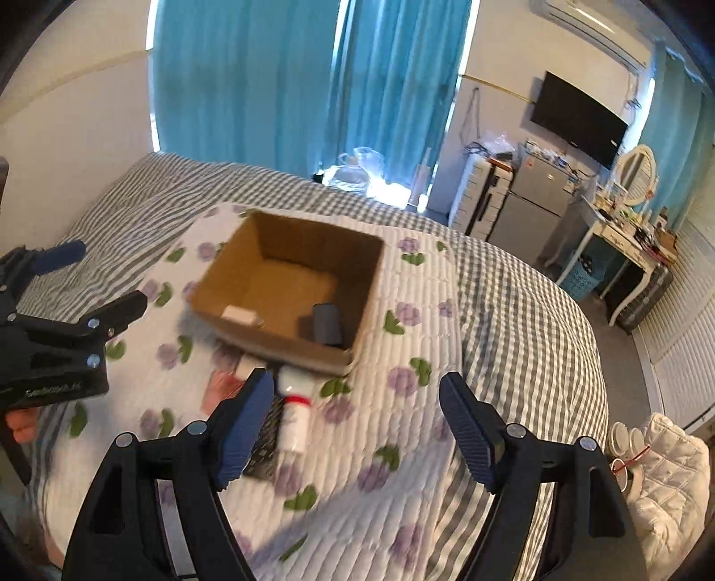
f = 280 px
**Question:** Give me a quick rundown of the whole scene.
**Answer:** It's a bedroom workspace with an open cardboard box and a few small items sitting on a bed, and black grippers reaching in from the left and bottom. Blue curtains cover the window behind. A small fridge, a wall-mounted screen and a vanity table with a mirror are along the right side.

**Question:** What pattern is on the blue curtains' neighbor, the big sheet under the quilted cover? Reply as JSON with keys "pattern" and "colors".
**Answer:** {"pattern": "checkered", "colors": ["black", "white"]}

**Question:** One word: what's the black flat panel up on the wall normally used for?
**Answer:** Viewing

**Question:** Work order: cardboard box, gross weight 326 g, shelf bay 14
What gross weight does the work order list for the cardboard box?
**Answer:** The work order lists a gross weight of 326 g for the cardboard box.

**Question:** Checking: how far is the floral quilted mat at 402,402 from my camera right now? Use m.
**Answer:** around 0.353 m

